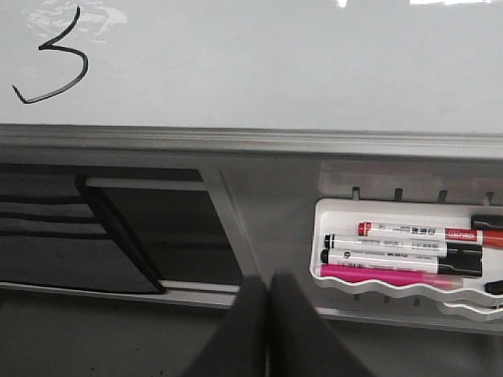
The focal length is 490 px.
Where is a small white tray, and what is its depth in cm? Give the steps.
Position in the image: (338, 216)
Opposite edges: (424, 297), (428, 204)
Apparent size = sqrt((428 - 424)^2 + (297 - 204)^2) = 93 px
Real size: about 8.9 cm
Distance from the camera = focal length * real size / apparent size = 490 * 8.9 / 93 = 46.9 cm
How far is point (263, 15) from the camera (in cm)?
34.1
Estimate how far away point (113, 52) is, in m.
0.374
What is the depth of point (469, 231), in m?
0.464
